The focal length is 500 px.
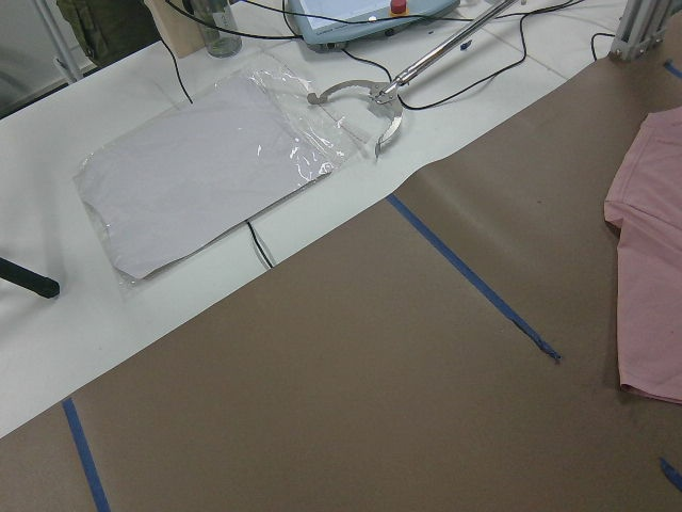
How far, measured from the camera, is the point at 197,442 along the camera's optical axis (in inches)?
17.87

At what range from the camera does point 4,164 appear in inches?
33.68

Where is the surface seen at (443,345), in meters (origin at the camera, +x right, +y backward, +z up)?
(0.097, -0.472, -0.082)

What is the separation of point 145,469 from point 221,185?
434 millimetres

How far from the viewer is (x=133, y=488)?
43.9 cm

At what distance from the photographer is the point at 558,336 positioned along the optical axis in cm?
46.2

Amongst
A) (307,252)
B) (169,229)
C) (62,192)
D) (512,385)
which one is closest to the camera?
(512,385)

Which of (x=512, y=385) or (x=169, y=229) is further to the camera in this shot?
(x=169, y=229)

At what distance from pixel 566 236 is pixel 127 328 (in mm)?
542

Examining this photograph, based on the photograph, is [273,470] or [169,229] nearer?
[273,470]

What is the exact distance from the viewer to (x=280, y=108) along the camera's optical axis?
84.0 centimetres

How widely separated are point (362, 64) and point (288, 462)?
0.69m

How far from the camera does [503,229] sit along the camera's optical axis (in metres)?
0.53

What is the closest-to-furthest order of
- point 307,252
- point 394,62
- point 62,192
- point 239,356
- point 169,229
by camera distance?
point 239,356 → point 307,252 → point 169,229 → point 62,192 → point 394,62

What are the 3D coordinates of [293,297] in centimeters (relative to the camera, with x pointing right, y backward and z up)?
(-5.0, -52.1, -4.0)

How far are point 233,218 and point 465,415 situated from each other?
436 millimetres

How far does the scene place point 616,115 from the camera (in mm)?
598

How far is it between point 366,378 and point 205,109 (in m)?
0.60

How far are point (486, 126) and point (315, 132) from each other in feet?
0.87

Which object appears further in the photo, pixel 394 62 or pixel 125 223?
pixel 394 62

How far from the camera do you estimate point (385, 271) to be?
20.60 inches

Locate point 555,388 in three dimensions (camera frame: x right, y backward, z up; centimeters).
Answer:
(18.9, -43.7, -11.4)

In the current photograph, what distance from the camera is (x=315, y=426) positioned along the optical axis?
447 millimetres
